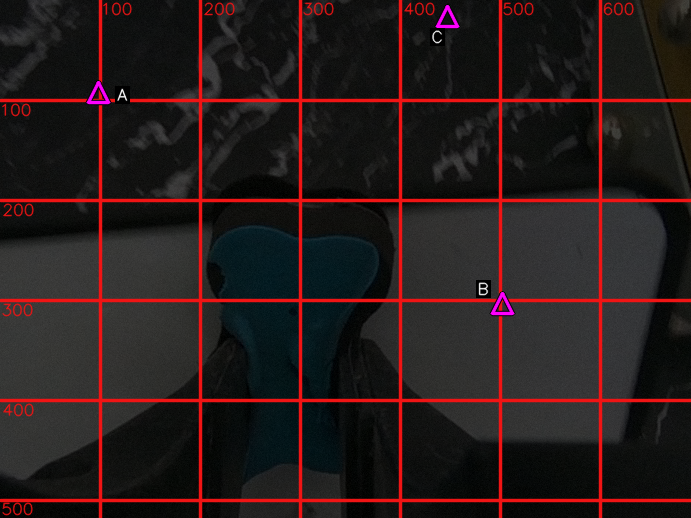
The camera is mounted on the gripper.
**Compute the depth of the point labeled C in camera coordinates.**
It's roughly 42.1 centimeters from the lens.

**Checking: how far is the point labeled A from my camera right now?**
Estimated at 40.4 centimeters.

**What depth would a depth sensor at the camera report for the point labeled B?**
Around 15.7 centimeters.

